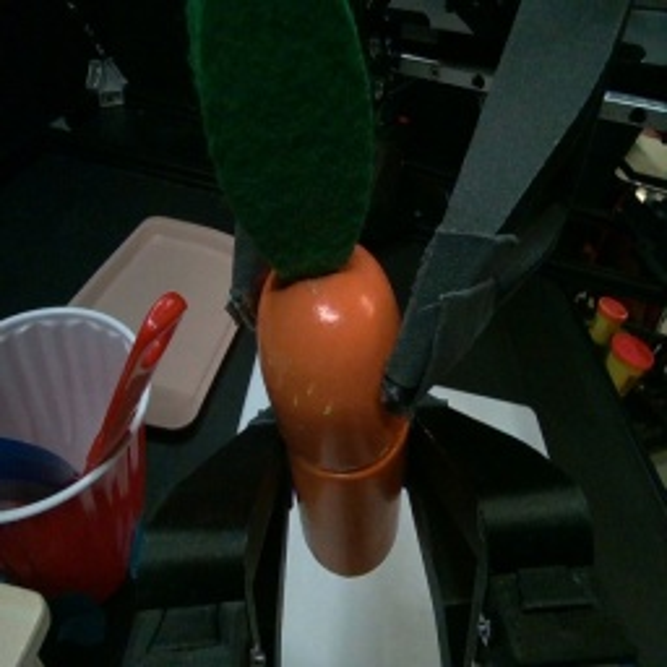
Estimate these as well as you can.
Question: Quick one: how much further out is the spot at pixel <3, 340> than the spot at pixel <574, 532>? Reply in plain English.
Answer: Estimated 5.3 inches.

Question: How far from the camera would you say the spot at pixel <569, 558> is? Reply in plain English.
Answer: Maybe 2.8 inches.

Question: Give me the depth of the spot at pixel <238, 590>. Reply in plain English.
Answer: The depth is 2.8 inches.

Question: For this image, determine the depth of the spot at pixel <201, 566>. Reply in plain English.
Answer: Roughly 2.7 inches.

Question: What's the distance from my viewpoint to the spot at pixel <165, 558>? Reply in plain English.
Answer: Roughly 2.7 inches.

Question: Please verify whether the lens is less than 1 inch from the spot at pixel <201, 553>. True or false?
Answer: false

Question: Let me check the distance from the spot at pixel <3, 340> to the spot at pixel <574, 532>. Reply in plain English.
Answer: Best guess: 9.9 inches.

